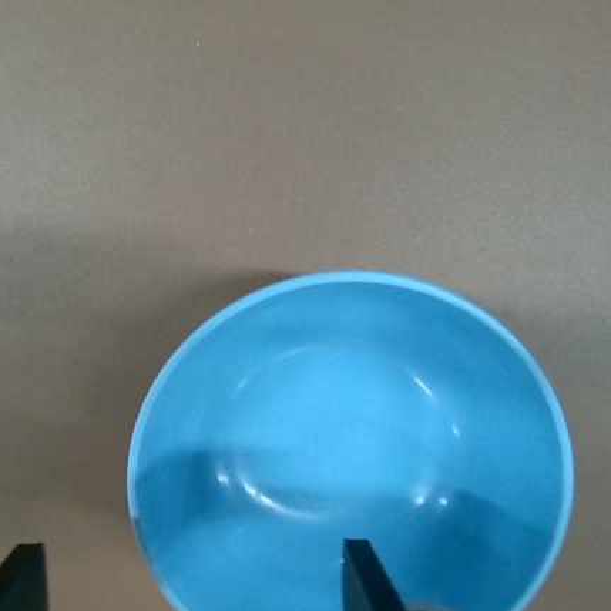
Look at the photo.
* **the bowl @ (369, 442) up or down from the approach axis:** up
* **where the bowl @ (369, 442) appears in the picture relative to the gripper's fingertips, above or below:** above
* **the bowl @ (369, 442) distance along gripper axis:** 1.9in
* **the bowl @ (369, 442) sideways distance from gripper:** 2.5in right
